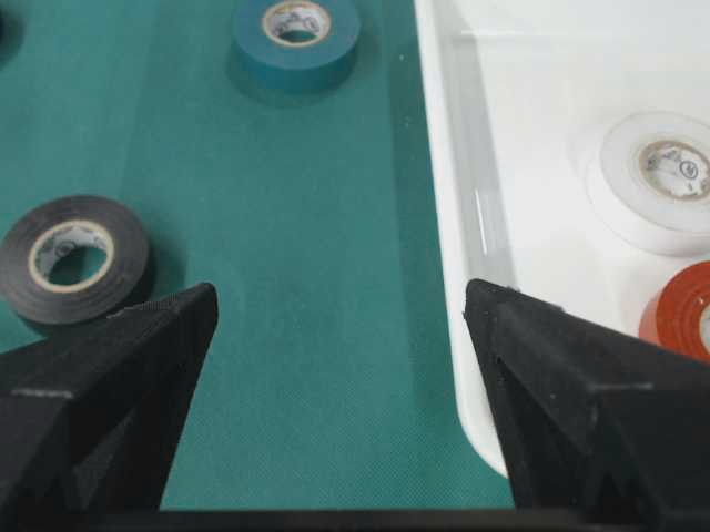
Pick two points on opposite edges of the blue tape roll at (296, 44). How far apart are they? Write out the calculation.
Real size: about 6.3 cm
Edge pixels: (236, 46), (355, 46)
Size in the image = 355 - 236 = 119 px
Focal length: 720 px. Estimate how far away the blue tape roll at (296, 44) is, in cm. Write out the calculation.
Depth = focal length * real size / size in the image = 720 * 6.3 / 119 = 38.1 cm
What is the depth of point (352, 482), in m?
0.284
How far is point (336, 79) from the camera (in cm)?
38.8
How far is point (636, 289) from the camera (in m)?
0.331
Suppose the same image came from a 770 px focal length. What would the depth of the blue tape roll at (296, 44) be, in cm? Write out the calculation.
Depth = focal length * real size / size in the image = 770 * 6.3 / 119 = 40.8 cm
